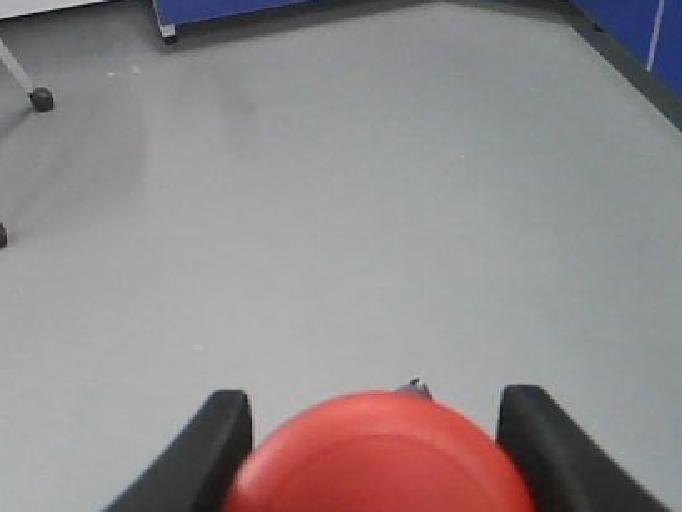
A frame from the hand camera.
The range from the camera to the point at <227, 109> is two hundred two centimetres.
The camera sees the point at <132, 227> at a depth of one hundred seventy-one centimetres.
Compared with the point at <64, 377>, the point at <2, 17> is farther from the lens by one hundred centimetres.
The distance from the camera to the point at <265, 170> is one hundred eighty-two centimetres.
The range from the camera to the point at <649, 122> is one hundred eighty-three centimetres.
